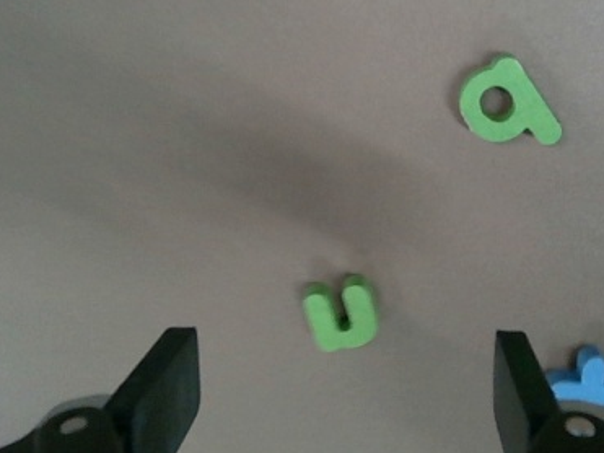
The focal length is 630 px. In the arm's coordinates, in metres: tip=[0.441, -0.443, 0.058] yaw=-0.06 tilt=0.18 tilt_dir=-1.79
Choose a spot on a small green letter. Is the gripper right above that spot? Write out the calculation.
Small green letter: pixel (529, 113)
Spot straight below the gripper: (360, 266)
Gap right in the picture ≈ 0.056 m
Gap up in the picture ≈ 0.057 m
Picture right, in the arm's axes = (cos(yaw), sin(yaw)) = (cos(-0.06), sin(-0.06)) = (0.998, -0.060)
Picture up, in the arm's axes = (-sin(yaw), cos(yaw)) = (0.060, 0.998)
Move = gap right * picture right + gap up * picture up = 0.056 * (0.998, -0.060) + 0.057 * (0.060, 0.998) = (0.059, 0.054) m
Target = tip + move = (0.441, -0.443) + (0.059, 0.054) = (0.500, -0.389) m
Distance to move = sqrt(0.059^2 + 0.054^2) = 0.080 m
Lined up (within 0.02 m)? 0.080 >= 0.02, so no
